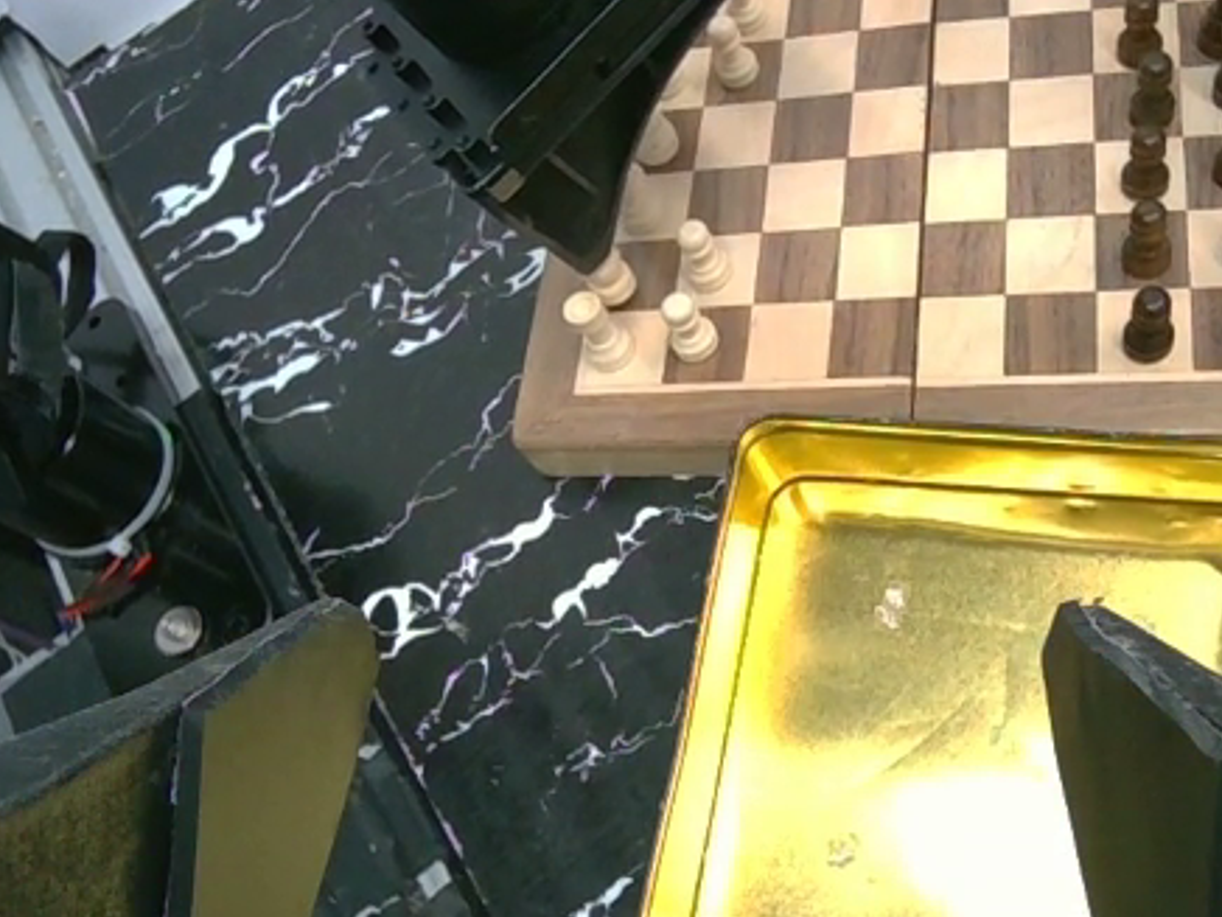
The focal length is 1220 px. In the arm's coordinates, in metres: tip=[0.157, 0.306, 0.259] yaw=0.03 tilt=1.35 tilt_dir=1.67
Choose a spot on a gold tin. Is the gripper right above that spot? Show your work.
Gold tin: at (864, 887)
Going straight down, the gripper lands at: (943, 902)
Error right in the image: about -0.024 m
Error up in the image: about 0.006 m
Image right, in the arm's axes = (cos(yaw), sin(yaw)) = (cos(0.03), sin(0.03)) = (1.000, 0.030)
Image up, in the arm's axes = (-sin(yaw), cos(yaw)) = (-0.030, 1.000)
Move = error right * image right + error up * image up = -0.024 * (1.000, 0.030) + 0.006 * (-0.030, 1.000) = (-0.024, 0.005) m
New position = tip + move = (0.157, 0.306) + (-0.024, 0.005) = (0.133, 0.311) m
Length of the move = sqrt((-0.024)^2 + 0.005^2) = 0.025 m
Lined up (within 0.02 m)? 0.025 >= 0.02, so no
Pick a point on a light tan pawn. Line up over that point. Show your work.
Light tan pawn: at (690, 332)
Going straight down, the gripper lands at: (943, 902)
Error right in the image: about -0.069 m
Error up in the image: about 0.184 m
Image right, in the arm's axes = (cos(yaw), sin(yaw)) = (cos(0.03), sin(0.03)) = (1.000, 0.030)
Image up, in the arm's axes = (-sin(yaw), cos(yaw)) = (-0.030, 1.000)
Move = error right * image right + error up * image up = -0.069 * (1.000, 0.030) + 0.184 * (-0.030, 1.000) = (-0.075, 0.182) m
New position = tip + move = (0.157, 0.306) + (-0.075, 0.182) = (0.082, 0.488) m
Length of the move = sqrt((-0.075)^2 + 0.182^2) = 0.197 m
Already lined up (within 0.02 m)? 0.197 >= 0.02, so no
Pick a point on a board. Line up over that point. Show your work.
Board: at (898, 178)
Going straight down, the gripper lands at: (943, 902)
Error right in the image: about 0.005 m, ignoring height (the point only appears left of the landing spot because of the viewpoint)
Error up in the image: about 0.245 m
Image right, in the arm's axes = (cos(yaw), sin(yaw)) = (cos(0.03), sin(0.03)) = (1.000, 0.030)
Image up, in the arm's axes = (-sin(yaw), cos(yaw)) = (-0.030, 1.000)
Move = error right * image right + error up * image up = 0.005 * (1.000, 0.030) + 0.245 * (-0.030, 1.000) = (-0.002, 0.245) m
New position = tip + move = (0.157, 0.306) + (-0.002, 0.245) = (0.155, 0.551) m
Length of the move = sqrt((-0.002)^2 + 0.245^2) = 0.245 m
Already lined up (within 0.02 m)? 0.245 >= 0.02, so no
